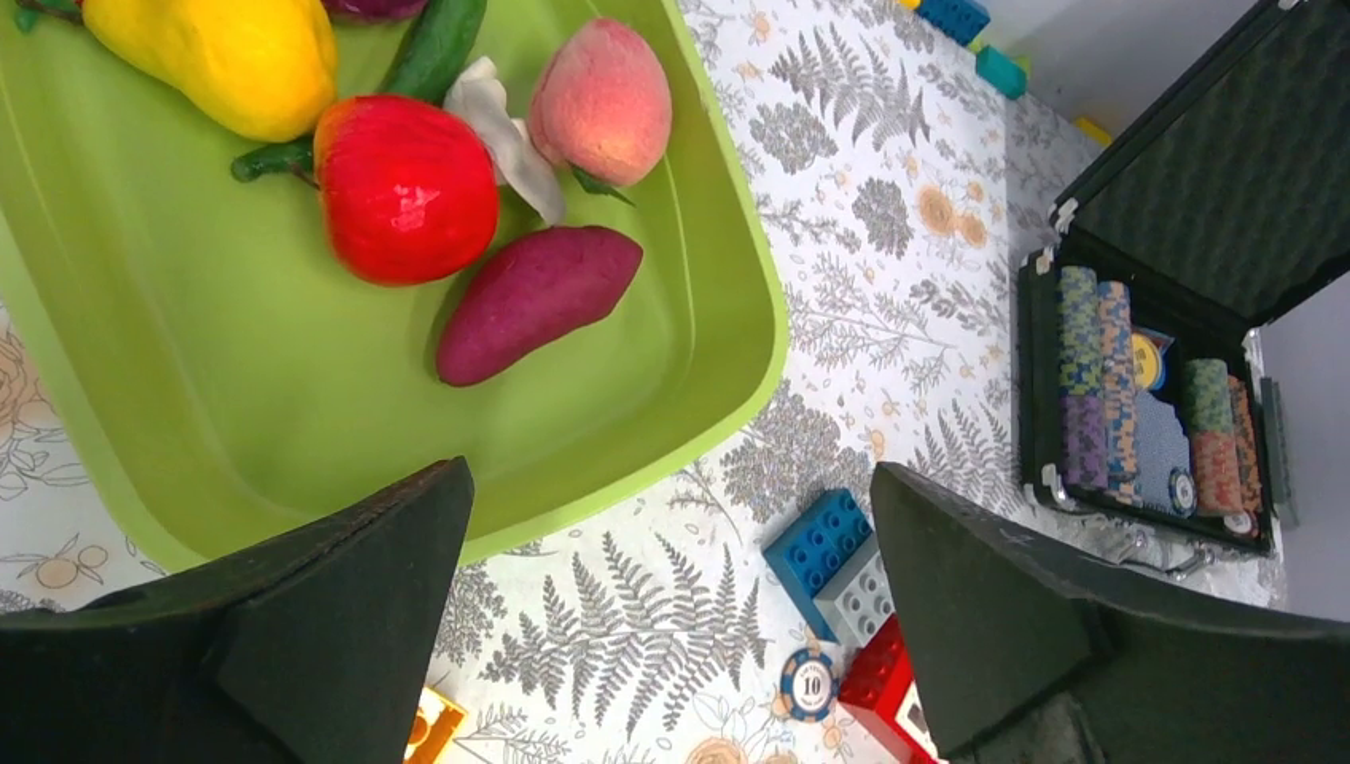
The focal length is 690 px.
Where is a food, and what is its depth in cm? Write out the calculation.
Position in the image: (554, 279)
Edge pixels: (440, 341), (633, 240)
Apparent size = sqrt((633 - 440)**2 + (341 - 240)**2) = 218 px
Actual size ~ 10.4 cm
Depth = focal length * actual size / apparent size = 690 * 10.4 / 218 = 32.9 cm
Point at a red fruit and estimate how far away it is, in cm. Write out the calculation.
Position in the image: (405, 179)
Edge pixels: (388, 94), (426, 281)
Apparent size = sqrt((426 - 388)**2 + (281 - 94)**2) = 191 px
Actual size ~ 7.5 cm
Depth = focal length * actual size / apparent size = 690 * 7.5 / 191 = 27.1 cm
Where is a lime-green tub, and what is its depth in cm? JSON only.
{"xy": [250, 398], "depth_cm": 28.8}
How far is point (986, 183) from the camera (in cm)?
57.0
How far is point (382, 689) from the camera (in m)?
0.10
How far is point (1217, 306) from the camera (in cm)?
62.9
